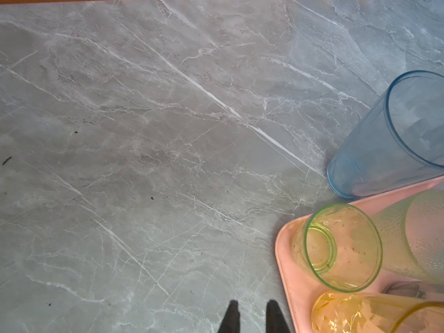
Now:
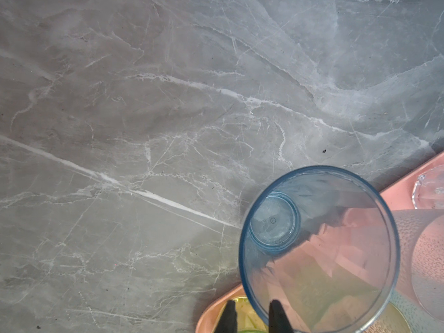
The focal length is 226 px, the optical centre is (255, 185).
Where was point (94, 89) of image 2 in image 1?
[240, 58]
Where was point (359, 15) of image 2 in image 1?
[421, 66]
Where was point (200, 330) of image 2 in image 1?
[277, 242]
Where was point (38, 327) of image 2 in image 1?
[151, 198]
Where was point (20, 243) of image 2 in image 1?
[161, 134]
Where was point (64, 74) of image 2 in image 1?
[224, 45]
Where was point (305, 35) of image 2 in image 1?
[383, 67]
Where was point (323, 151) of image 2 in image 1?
hidden
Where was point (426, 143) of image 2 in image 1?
out of view
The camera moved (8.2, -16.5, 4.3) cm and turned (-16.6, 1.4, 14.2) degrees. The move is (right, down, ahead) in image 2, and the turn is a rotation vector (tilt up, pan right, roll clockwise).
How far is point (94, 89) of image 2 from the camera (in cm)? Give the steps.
Same point in image 1: (240, 58)
Lens distortion: small, but non-square pixels can throw off triangulation
Estimated depth ≈ 23.5 cm
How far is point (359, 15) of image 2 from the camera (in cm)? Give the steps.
Same point in image 1: (421, 66)
Lens distortion: small, but non-square pixels can throw off triangulation
Estimated depth ≈ 26.7 cm
